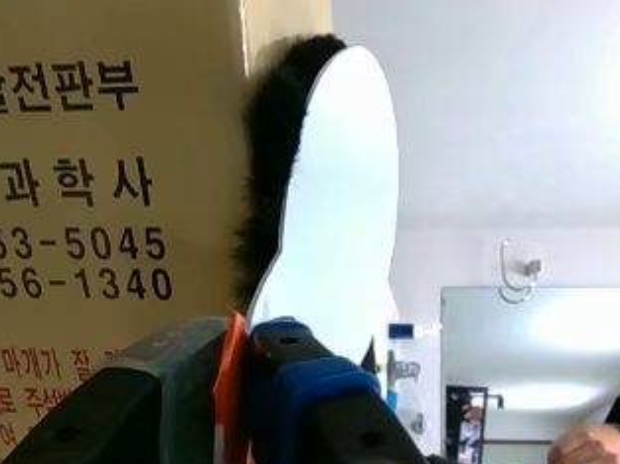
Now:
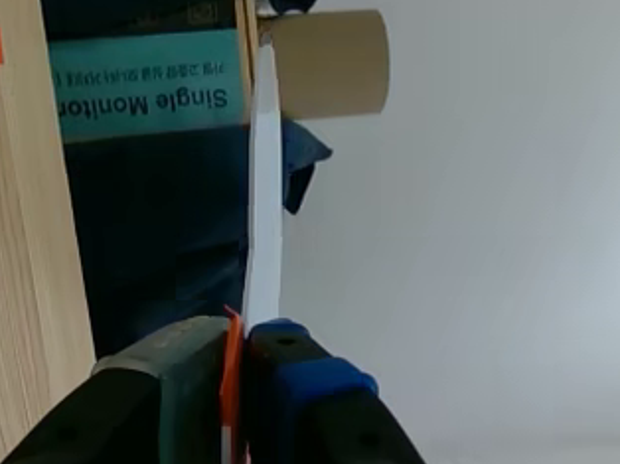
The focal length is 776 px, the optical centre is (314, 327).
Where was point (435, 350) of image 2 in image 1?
[507, 101]
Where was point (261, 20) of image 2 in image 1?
out of view
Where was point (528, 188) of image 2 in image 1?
out of view
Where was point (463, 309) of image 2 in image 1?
[542, 50]
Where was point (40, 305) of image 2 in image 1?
out of view
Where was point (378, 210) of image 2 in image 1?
out of view
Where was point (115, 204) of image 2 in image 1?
out of view
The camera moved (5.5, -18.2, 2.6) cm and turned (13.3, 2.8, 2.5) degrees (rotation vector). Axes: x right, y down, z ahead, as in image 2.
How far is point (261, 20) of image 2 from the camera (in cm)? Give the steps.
In image 1: out of view, so can't triangulate
Depth by eye ≈ 57.6 cm
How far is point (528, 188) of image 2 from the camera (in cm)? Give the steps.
In image 1: out of view, so can't triangulate
Depth by eye ≈ 142.1 cm
